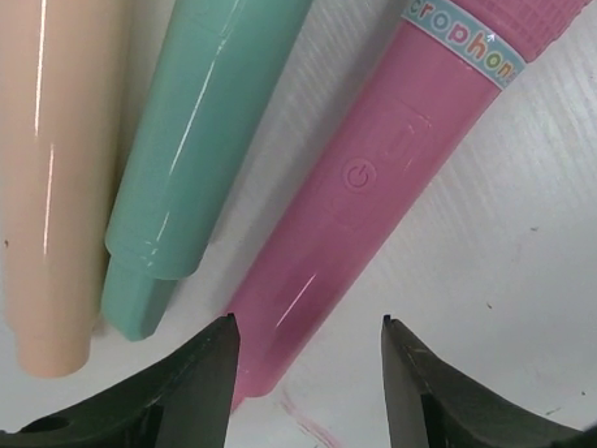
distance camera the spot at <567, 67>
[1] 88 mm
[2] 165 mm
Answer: 2
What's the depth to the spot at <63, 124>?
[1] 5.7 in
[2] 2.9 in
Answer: 1
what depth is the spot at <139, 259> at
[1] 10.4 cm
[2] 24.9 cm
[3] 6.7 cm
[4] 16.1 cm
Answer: 4
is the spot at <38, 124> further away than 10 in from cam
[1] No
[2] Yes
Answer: 1
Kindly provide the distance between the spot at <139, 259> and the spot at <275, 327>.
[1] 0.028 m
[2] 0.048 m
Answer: 2
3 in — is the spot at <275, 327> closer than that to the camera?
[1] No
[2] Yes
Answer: 1
